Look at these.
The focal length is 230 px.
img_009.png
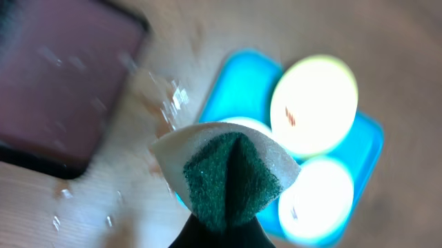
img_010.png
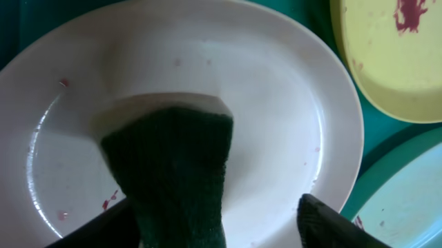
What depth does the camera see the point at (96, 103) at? Looks like 96 mm.
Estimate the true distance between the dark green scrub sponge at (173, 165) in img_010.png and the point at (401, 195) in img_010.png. ~205 mm
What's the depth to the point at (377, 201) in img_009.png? 553 mm or so.
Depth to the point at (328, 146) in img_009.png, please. The point at (328, 146) in img_009.png sits about 474 mm away.
